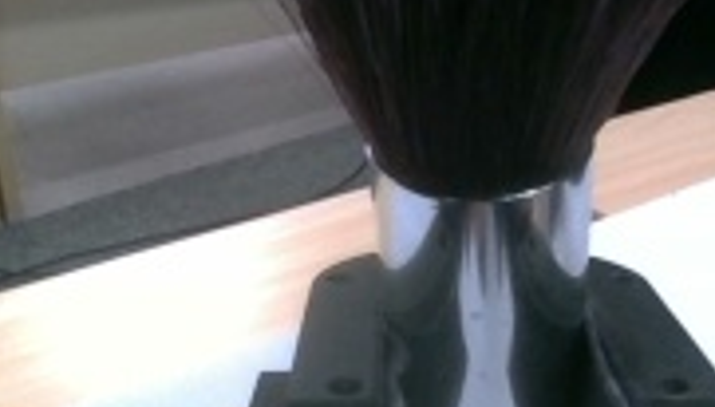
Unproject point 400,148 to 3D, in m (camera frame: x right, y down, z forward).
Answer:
(0.004, -0.005, 0.074)

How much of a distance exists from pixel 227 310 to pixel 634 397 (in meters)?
0.316

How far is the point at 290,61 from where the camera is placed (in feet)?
5.876

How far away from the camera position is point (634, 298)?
93 millimetres

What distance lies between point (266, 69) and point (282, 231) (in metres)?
1.372

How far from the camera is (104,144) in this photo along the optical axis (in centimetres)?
161.6

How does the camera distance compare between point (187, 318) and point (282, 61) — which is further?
point (282, 61)

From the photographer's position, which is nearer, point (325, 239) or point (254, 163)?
point (325, 239)

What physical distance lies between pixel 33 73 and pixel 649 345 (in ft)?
4.728

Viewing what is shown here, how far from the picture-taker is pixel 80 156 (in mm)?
1595

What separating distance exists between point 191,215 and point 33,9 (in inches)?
17.69

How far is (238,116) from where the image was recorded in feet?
5.817

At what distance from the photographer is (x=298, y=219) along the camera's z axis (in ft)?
1.444

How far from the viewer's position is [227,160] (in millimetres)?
1777

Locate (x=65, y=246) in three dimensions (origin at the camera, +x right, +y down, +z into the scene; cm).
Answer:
(-50.1, 7.7, 149.3)

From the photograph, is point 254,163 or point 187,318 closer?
point 187,318

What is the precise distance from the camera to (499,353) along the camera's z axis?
82mm

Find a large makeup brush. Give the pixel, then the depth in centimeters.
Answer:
[495, 96], 7.0 centimeters
